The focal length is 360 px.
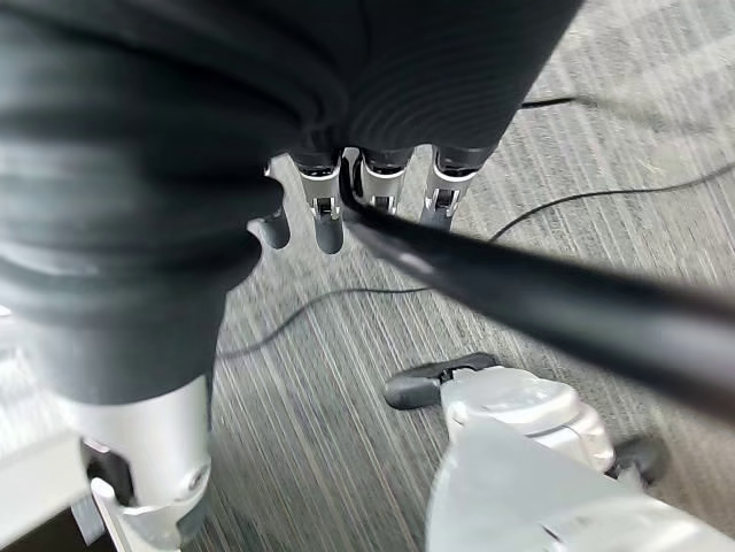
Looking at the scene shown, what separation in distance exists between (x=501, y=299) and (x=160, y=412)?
7.0 cm

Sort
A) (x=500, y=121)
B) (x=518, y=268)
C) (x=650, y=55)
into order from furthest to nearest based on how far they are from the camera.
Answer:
(x=650, y=55)
(x=500, y=121)
(x=518, y=268)

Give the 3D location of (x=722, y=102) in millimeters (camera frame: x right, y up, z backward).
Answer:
(558, 288, -528)

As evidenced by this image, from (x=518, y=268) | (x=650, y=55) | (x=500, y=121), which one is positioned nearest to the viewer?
(x=518, y=268)

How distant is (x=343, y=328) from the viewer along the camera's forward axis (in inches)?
26.29

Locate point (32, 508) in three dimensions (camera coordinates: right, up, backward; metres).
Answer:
(-0.446, -0.299, -0.506)

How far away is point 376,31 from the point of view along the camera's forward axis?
0.053 meters

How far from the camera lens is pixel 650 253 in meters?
0.569

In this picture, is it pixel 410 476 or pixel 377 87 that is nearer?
pixel 377 87

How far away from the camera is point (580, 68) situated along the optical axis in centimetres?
55.8

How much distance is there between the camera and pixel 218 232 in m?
0.060

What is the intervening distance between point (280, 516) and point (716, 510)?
0.759 meters

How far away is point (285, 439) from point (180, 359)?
70.6 cm

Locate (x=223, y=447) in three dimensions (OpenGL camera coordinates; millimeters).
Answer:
(-257, -310, -742)

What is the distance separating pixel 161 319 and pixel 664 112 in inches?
29.75

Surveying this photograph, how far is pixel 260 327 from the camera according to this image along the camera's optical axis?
2.291 ft

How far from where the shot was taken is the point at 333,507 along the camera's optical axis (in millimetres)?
709

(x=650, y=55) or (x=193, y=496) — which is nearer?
(x=193, y=496)

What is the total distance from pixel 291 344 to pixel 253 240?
24.96 inches

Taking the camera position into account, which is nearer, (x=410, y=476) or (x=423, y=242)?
(x=423, y=242)

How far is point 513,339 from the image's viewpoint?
61.7cm

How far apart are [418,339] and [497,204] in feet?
0.867

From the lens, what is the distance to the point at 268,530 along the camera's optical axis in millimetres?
742
